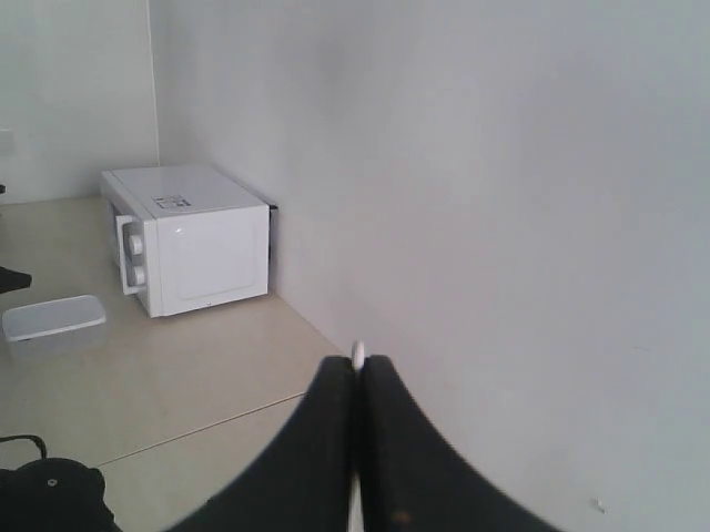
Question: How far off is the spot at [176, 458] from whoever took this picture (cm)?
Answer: 90.2 centimetres

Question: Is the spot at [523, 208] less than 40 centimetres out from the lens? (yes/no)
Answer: No

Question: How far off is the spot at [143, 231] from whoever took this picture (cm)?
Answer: 117.9 centimetres

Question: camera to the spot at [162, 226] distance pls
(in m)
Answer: 1.194 metres

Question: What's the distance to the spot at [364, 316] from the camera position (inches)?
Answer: 42.8 inches

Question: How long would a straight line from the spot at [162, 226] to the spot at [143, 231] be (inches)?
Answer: 1.5 inches

